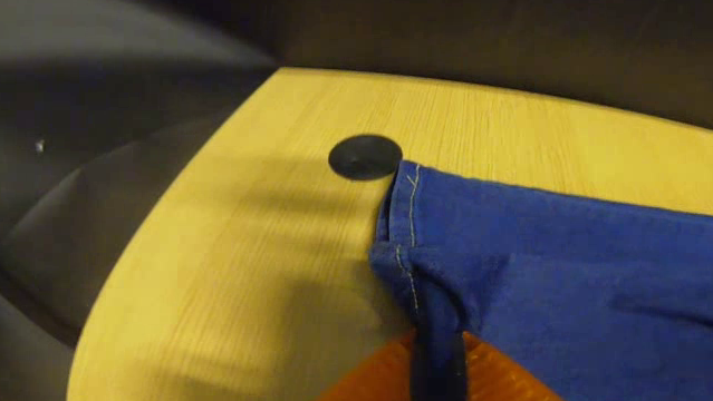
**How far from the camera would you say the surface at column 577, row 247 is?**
0.188 metres

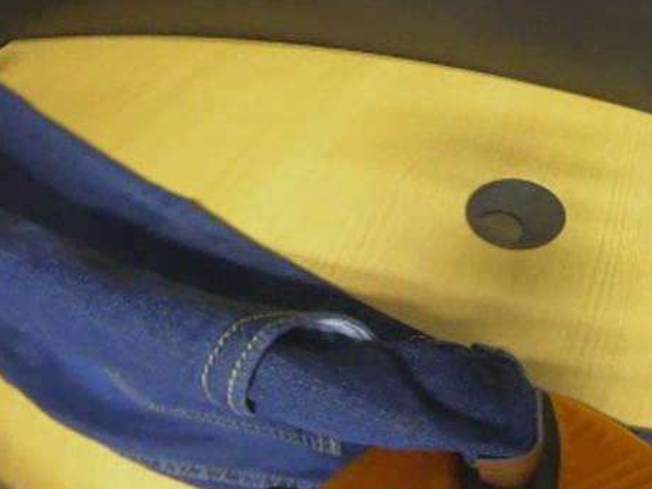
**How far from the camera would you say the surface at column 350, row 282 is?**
0.234 metres

